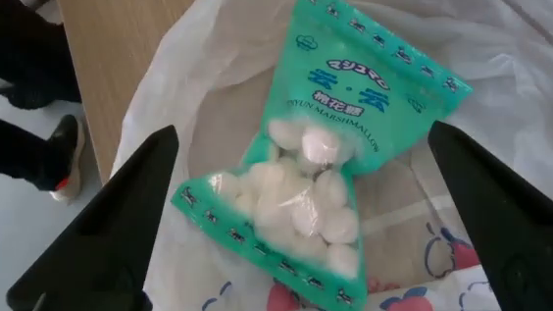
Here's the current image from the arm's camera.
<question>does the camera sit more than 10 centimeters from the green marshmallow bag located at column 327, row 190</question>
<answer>Yes.</answer>
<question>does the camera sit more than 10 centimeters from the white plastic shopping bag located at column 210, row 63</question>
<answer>Yes.</answer>
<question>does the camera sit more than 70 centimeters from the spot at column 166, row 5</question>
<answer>No.</answer>
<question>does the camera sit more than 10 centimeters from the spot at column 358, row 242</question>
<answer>Yes.</answer>
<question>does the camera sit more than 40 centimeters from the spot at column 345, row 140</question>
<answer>No.</answer>
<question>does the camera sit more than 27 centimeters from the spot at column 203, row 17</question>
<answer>No.</answer>
